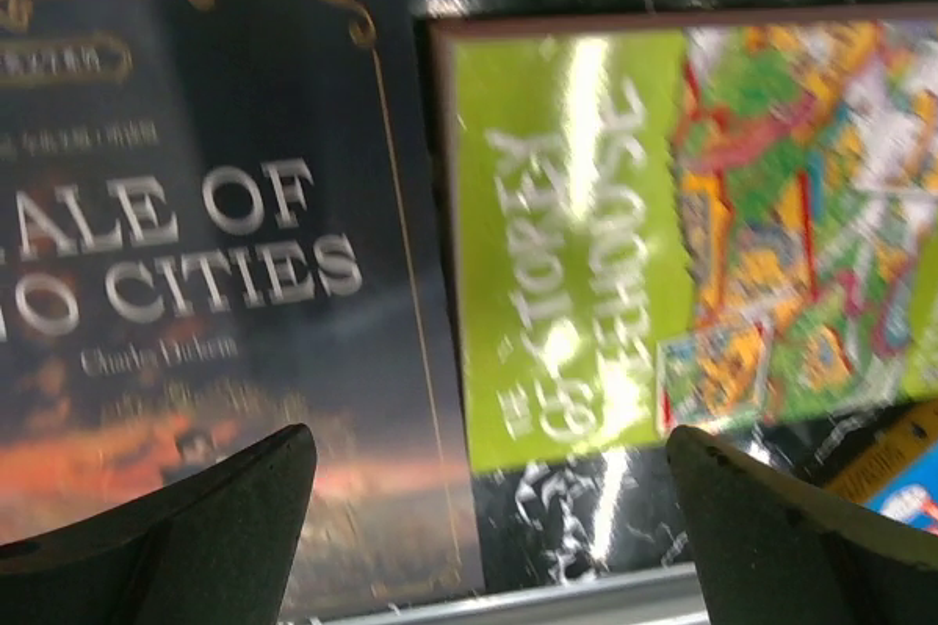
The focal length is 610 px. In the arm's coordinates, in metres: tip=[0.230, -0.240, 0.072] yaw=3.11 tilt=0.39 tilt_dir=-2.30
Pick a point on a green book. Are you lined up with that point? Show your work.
Green book: at (732, 226)
Going straight down, the gripper lands at: (470, 369)
Error right in the picture ≈ 0.074 m
Error up in the picture ≈ 0.038 m
Picture right, in the arm's axes = (cos(yaw), sin(yaw)) = (cos(3.11), sin(3.11)) = (-1.000, 0.032)
Picture up, in the arm's axes = (-sin(yaw), cos(yaw)) = (-0.032, -1.000)
Move = error right × picture right + error up × picture up = 0.074 × (-1.000, 0.032) + 0.038 × (-0.032, -1.000) = (-0.075, -0.036) m
Goal = tip + move = (0.230, -0.240) + (-0.075, -0.036) = (0.155, -0.276) m
Distance to move = √((-0.075)² + (-0.036)²) = 0.083 m
Lined up (within 0.02 m)? 0.083 ≥ 0.02, so no
